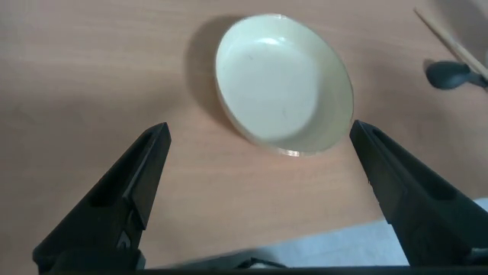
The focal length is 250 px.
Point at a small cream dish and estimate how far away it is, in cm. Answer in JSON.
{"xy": [284, 80], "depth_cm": 25.2}
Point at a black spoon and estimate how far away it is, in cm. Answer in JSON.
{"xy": [450, 74], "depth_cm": 33.2}
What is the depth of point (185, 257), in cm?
18.2
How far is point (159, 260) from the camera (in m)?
0.18
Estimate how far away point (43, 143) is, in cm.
16.9
